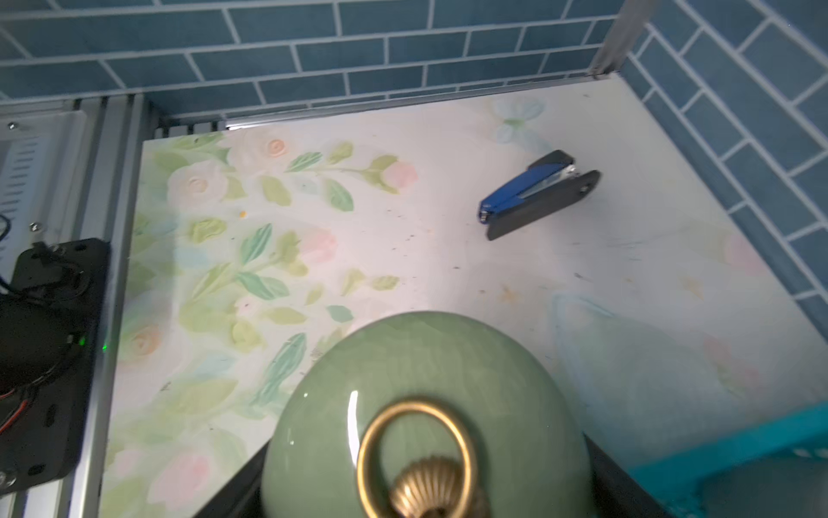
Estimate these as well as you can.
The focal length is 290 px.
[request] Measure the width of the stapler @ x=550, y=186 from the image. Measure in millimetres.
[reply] ~57 mm
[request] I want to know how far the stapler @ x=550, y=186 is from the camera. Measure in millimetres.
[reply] ~338 mm
